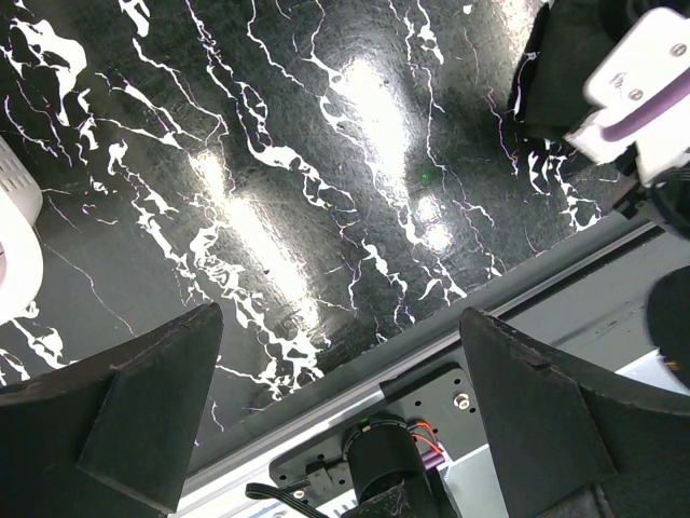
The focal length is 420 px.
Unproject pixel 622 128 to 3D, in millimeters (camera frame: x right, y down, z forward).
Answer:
(119, -58, 179)

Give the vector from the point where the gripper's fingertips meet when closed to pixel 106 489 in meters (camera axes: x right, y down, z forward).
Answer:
(-0.044, 0.023, -0.071)

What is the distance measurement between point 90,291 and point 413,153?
253 mm

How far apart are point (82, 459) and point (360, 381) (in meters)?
0.322

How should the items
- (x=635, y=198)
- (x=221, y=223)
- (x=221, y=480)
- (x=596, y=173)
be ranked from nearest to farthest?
(x=635, y=198) → (x=221, y=223) → (x=596, y=173) → (x=221, y=480)

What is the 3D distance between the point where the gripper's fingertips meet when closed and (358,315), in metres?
0.197

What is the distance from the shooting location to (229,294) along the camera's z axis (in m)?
0.318

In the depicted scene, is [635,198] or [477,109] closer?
[635,198]

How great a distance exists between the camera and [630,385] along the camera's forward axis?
8.1 cm

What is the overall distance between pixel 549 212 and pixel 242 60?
25.8 cm

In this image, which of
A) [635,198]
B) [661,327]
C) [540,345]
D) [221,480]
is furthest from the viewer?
[221,480]

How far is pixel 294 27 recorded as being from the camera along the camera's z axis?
26.2 cm

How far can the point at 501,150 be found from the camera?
1.029 feet

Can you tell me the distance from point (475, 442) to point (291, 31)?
1.287ft

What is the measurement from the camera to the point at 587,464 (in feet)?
0.242

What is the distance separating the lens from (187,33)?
253 millimetres

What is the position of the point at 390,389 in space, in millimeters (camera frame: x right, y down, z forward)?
(40, 113, 378)

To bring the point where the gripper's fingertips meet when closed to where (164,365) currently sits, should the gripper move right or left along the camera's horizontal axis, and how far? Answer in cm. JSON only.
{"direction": "left", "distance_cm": 4.3}

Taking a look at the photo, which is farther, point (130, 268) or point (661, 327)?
point (130, 268)

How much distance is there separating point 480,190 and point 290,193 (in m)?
0.145

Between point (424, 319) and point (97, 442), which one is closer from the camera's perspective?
point (97, 442)

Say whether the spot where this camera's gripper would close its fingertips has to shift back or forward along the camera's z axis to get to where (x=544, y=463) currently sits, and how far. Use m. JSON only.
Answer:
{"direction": "back", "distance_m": 0.060}

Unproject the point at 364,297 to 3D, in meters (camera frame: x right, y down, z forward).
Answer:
(0.015, 0.028, 0.339)

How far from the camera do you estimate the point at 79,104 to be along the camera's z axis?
0.256 metres

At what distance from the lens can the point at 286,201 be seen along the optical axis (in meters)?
0.300

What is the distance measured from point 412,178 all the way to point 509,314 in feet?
0.510

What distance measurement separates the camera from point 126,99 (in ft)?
0.853
